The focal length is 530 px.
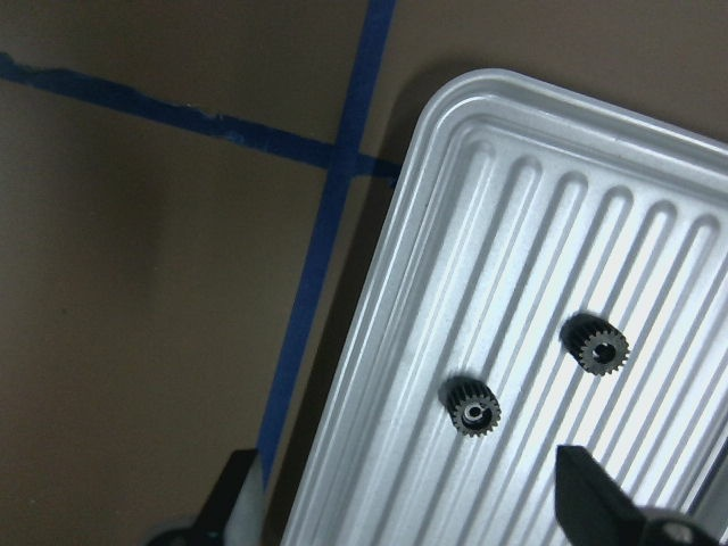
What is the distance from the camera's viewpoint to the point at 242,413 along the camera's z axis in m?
0.239

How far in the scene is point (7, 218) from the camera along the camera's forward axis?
21.4 centimetres

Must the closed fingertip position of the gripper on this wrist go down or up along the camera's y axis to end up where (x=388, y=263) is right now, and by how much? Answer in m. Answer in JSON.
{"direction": "up", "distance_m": 0.062}

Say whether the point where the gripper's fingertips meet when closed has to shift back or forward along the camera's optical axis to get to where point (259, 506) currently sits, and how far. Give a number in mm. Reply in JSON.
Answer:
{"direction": "back", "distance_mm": 32}

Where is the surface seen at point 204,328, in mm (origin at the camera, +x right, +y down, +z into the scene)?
(-70, 24, 228)

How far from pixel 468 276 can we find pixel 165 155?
5.22 inches

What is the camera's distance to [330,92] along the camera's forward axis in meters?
0.205

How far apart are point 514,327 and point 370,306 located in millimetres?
64

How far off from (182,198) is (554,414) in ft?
0.617

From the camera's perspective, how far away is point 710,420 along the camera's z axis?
0.799ft

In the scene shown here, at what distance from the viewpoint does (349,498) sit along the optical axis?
24.9 centimetres

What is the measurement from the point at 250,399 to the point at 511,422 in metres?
0.119

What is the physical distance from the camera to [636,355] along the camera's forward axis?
0.235m

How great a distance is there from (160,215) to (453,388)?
145 mm

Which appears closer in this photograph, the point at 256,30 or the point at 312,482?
the point at 256,30

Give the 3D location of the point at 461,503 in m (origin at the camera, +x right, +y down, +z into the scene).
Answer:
(0.045, 0.110, 0.252)

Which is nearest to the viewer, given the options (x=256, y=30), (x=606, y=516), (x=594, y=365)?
(x=606, y=516)

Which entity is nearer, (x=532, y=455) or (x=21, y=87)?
(x=21, y=87)

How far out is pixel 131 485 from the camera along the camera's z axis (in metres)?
0.247

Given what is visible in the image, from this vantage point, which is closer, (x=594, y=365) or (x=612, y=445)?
(x=594, y=365)

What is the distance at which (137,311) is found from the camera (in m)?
0.225

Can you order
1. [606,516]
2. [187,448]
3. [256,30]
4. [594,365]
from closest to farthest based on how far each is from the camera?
1. [606,516]
2. [256,30]
3. [594,365]
4. [187,448]

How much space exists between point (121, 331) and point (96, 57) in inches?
4.36

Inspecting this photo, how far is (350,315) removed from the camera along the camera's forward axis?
9.00 inches

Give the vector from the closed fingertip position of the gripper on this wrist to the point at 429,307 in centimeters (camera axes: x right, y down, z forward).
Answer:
(1.5, -4.3, 6.7)

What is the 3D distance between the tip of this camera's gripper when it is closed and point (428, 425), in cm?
8.4

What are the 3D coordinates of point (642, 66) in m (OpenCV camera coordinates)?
(0.108, -0.081, 0.206)
